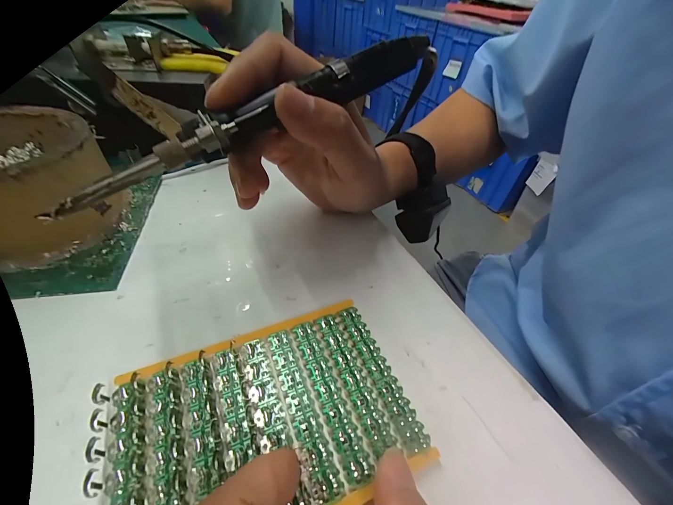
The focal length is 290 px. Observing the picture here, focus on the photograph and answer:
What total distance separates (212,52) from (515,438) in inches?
14.50

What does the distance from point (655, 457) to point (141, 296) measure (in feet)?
1.021

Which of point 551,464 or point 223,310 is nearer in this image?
point 551,464

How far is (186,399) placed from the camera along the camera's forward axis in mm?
128

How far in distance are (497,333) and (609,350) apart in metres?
0.131

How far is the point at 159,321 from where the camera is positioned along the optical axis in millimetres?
161

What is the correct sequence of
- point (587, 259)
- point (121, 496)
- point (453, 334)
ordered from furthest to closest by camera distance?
point (587, 259) → point (453, 334) → point (121, 496)

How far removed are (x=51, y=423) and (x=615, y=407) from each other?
29.7cm

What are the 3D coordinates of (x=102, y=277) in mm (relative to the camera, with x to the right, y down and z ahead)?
(-143, 15, 177)

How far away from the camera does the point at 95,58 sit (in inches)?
10.26

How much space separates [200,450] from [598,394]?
0.234 metres

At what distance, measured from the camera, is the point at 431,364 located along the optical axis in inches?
6.02

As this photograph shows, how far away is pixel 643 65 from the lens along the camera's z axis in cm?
15.2

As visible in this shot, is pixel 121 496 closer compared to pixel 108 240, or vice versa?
pixel 121 496

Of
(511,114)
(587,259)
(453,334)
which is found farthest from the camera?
(511,114)

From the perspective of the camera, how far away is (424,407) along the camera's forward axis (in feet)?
0.444

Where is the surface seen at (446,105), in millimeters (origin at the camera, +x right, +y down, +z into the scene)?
(114, -152, 298)

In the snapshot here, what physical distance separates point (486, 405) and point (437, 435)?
32 mm

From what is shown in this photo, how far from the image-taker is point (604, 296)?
181 mm

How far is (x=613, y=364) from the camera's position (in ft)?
0.583

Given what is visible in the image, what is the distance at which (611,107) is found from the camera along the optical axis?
168mm

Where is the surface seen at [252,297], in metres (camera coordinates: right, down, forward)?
(-0.051, 0.027, 0.174)

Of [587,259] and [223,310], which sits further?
[587,259]
